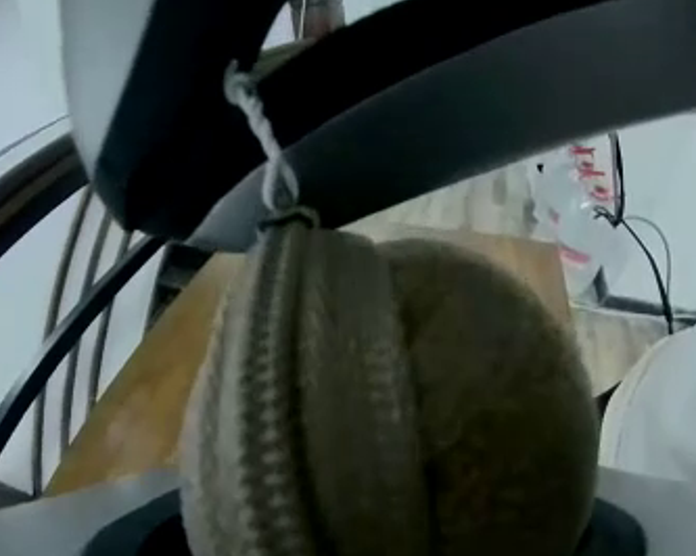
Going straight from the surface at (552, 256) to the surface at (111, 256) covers 84 inches.
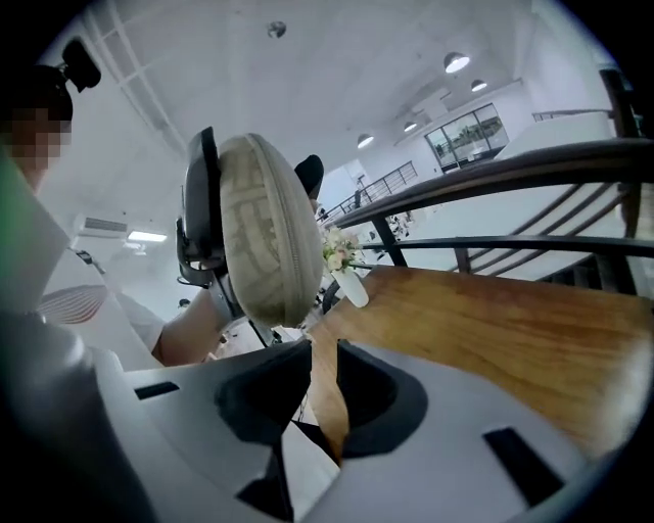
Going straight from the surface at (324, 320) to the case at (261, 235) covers 26 inches.
